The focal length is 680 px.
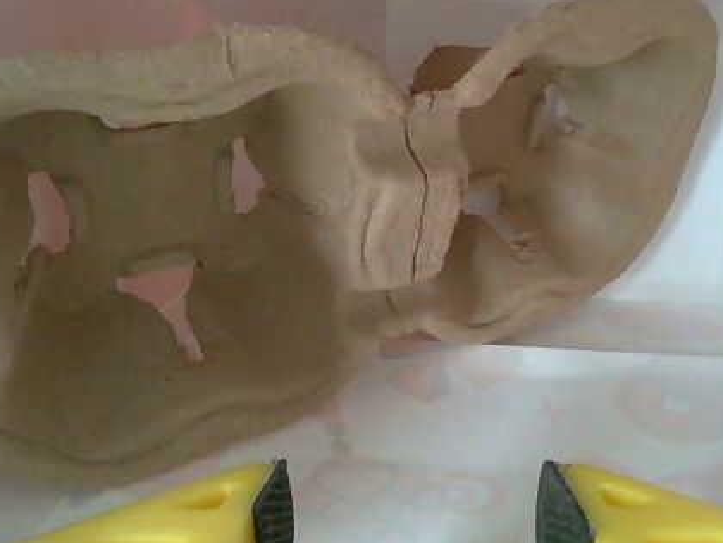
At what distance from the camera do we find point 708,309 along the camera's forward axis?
0.876 ft

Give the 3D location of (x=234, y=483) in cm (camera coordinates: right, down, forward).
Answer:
(-1.5, 2.6, 8.5)

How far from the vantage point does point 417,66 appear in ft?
0.876

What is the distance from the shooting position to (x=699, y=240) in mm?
264

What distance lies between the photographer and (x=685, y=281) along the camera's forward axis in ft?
0.874

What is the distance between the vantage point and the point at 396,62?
26.8 cm

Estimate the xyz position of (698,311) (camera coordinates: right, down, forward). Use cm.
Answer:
(13.7, 1.6, 26.7)

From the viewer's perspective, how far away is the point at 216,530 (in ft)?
0.241

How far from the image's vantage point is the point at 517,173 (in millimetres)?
267

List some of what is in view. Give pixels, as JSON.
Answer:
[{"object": "pulp cup carrier", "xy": [155, 330]}]

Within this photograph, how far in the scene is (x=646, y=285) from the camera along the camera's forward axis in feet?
0.878
